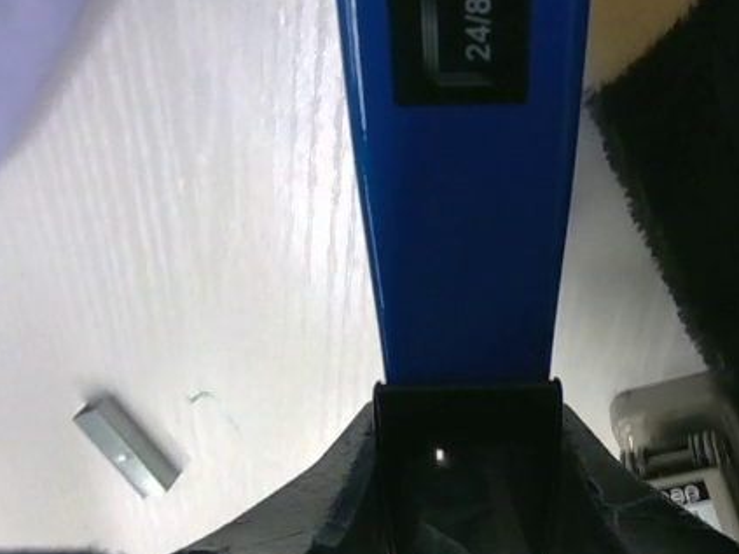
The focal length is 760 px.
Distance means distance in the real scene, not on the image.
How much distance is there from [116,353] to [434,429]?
15.6cm

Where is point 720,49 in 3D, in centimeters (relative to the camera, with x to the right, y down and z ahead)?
(6.4, -4.1, 13.2)

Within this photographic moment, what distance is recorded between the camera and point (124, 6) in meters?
0.18

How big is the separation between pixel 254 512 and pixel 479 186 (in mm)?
48

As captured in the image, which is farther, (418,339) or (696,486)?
(696,486)

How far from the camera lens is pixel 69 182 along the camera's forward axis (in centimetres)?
21.5

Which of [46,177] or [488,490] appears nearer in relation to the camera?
[488,490]

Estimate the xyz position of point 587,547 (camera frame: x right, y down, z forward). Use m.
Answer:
(0.028, 0.035, 0.092)

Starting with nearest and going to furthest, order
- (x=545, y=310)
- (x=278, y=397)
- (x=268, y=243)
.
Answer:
(x=545, y=310) < (x=268, y=243) < (x=278, y=397)

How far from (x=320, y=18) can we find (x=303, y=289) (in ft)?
0.23

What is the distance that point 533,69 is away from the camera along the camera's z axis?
0.276ft

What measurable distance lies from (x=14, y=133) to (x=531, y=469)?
0.510 feet

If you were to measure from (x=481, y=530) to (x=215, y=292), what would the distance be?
12.2cm

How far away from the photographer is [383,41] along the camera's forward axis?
0.276 feet

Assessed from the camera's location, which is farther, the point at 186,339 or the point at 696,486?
the point at 186,339

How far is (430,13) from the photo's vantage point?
8.0cm

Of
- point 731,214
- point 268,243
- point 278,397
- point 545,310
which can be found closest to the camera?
point 545,310

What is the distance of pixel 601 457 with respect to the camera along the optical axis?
0.11m

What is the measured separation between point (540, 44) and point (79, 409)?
225mm

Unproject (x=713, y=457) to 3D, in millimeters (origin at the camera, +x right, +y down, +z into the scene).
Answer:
(76, 40, 157)

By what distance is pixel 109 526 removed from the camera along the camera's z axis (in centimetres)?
29.3

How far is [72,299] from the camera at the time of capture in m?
0.24

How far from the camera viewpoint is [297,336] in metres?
0.22
